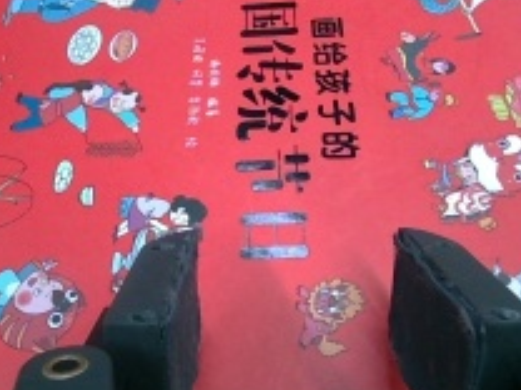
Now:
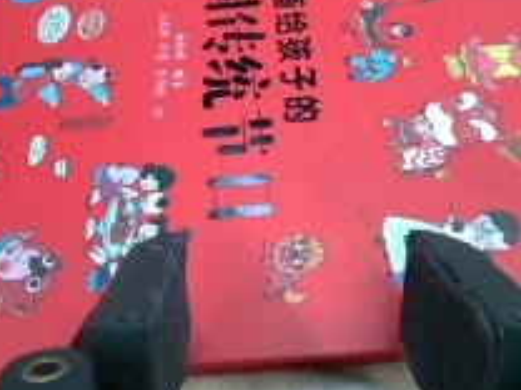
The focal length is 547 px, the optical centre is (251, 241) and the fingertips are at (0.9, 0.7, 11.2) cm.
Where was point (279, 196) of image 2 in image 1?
[315, 237]
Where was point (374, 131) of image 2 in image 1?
[416, 172]
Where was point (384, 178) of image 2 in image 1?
[426, 223]
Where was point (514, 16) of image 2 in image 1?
out of view
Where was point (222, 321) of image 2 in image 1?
[253, 370]
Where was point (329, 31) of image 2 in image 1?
[369, 64]
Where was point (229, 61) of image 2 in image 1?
[264, 91]
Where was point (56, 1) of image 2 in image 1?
[87, 20]
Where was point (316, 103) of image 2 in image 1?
[355, 140]
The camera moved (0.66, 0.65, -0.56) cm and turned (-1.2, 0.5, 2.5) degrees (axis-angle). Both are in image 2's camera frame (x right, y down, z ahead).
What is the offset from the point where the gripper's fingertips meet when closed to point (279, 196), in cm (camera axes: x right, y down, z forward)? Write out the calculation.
In image 1: (315, 237)
Lens distortion: small
Corrected for the turn = (315, 237) rotated by (1.2, -0.5, -2.5) degrees = (310, 223)
Disparity in x = 310 − 279 = 31 px
Pixels from centre = 310 − 251 = 59 px
Depth = (focal length × move right − pixels from centre × move ahead) ÷ disparity = (547 × 0.66 − 59 × (-0.56)) ÷ 31 = (361.02 − (-33.04)) ÷ 31 = 394.06 ÷ 31 = 12.7 cm
Right of the camera = (x − centre x) × depth ÷ focal length = (279 − 251) × 12.7 ÷ 547 = 0.7 cm
Down from the camera = (y − centre y) × depth ÷ focal length = (196 − 241) × 12.7 ÷ 547 = -1.0 cm
Offset = (right, down, depth) − fingertips = (0.7, -1.0, 12.7) − (0.9, 0.7, 11.2) = (-0.2, -1.7, 1.5) cm
If I closed now, would that point be between the fingertips? no
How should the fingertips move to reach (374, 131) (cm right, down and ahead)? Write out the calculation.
In image 1: (416, 172)
Lens distortion: small
Corrected for the turn = (416, 172) rotated by (1.2, -0.5, -2.5) degrees = (408, 153)
Disparity in x = 408 − 374 = 34 px
Pixels from centre = 408 − 251 = 157 px
Depth = (focal length × move right − pixels from centre × move ahead) ÷ disparity = (547 × 0.66 − 157 × (-0.56)) ÷ 34 = (361.02 − (-87.92)) ÷ 34 = 448.94 ÷ 34 = 13.2 cm
Right of the camera = (x − centre x) × depth ÷ focal length = (374 − 251) × 13.2 ÷ 547 = 3.0 cm
Down from the camera = (y − centre y) × depth ÷ focal length = (131 − 241) × 13.2 ÷ 547 = -2.7 cm
Offset = (right, down, depth) − fingertips = (3.0, -2.7, 13.2) − (0.9, 0.7, 11.2) = (2.1, -3.4, 2.0) cm
If I closed now, would that point be between the fingertips? no
